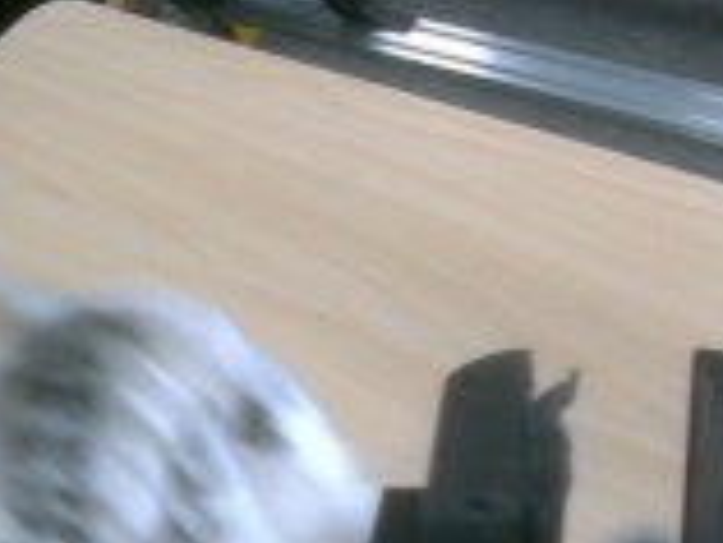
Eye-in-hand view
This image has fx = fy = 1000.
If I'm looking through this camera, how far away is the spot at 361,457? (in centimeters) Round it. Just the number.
36
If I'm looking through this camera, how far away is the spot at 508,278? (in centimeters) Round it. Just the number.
39
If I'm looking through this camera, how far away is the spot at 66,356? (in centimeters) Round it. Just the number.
17
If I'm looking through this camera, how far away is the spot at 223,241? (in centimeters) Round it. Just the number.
44
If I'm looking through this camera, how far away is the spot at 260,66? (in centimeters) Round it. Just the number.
51
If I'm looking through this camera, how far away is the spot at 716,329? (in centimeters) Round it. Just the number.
35
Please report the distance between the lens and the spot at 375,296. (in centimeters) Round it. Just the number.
40
